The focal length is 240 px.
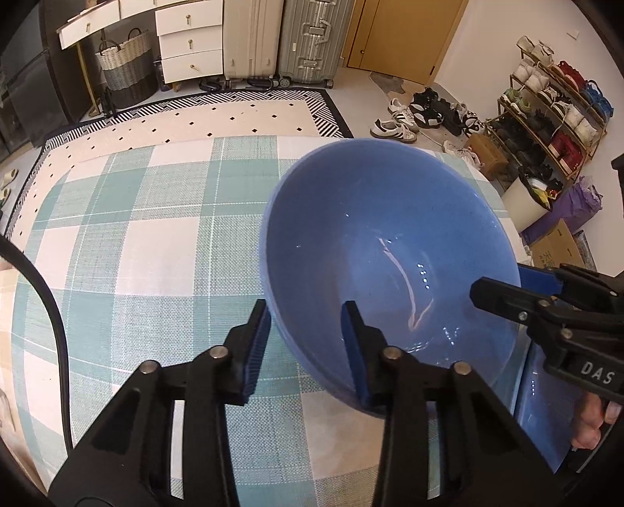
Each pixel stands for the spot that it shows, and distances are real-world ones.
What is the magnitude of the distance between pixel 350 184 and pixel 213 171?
17.0 cm

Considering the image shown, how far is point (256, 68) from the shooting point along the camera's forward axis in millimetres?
1557

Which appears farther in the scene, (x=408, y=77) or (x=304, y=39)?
(x=408, y=77)

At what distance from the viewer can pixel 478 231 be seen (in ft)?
0.598

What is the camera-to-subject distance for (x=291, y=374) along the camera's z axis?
0.173 m

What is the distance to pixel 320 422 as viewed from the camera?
0.155m

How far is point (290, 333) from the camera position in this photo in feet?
0.329

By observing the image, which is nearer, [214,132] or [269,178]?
[269,178]

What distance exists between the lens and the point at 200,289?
196 millimetres

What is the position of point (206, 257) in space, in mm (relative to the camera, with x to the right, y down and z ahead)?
(-94, 20, 212)

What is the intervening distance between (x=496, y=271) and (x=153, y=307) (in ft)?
1.055

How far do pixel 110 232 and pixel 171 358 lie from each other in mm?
164

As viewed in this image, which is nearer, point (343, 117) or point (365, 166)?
point (365, 166)

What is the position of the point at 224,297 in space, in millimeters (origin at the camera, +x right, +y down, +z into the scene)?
(-71, 55, 196)

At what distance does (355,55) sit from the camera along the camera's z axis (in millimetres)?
2028

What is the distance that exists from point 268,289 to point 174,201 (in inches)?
7.65

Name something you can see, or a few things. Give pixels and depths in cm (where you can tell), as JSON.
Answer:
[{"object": "woven basket", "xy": [125, 66]}, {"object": "shoe rack", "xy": [553, 113]}, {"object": "wide blue bowl", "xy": [390, 234], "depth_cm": 22.7}, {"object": "checked tablecloth", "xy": [137, 234], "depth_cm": 21.2}]

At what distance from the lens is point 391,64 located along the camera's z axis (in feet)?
7.076
